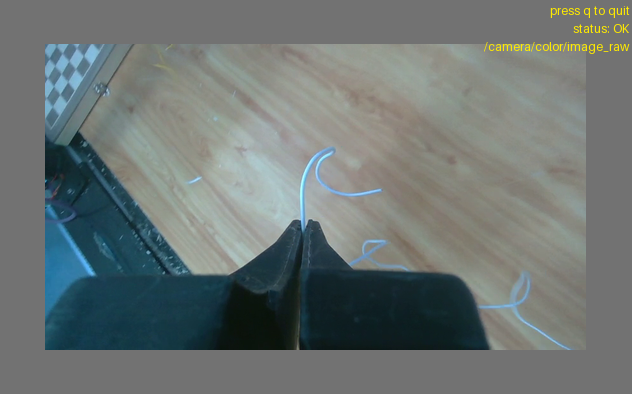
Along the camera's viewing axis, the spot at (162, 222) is 18.3in out.
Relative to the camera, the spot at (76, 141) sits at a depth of 21.9in.
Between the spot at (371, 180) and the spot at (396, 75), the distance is 5.5in.
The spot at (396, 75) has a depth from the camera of 13.9in.
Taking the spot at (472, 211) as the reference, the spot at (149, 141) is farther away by 6.9in.
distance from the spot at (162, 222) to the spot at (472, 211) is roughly 18.3in
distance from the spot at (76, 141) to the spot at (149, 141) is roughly 8.0in
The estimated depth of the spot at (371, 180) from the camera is 13.9in.
